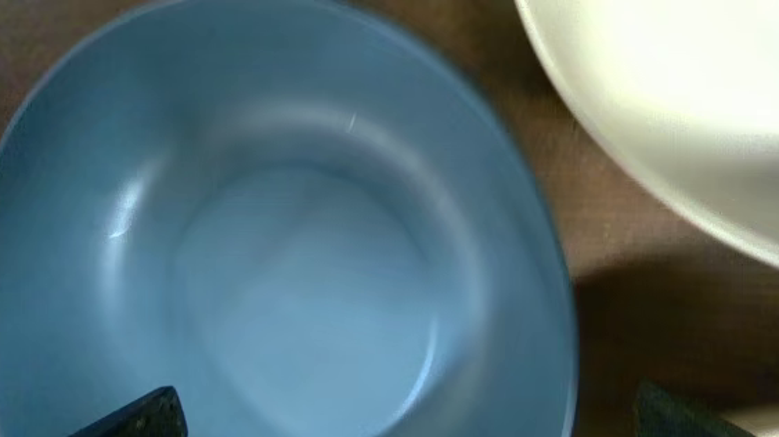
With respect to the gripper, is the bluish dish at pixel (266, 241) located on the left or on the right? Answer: left
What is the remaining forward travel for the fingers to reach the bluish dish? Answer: 9.4 centimetres
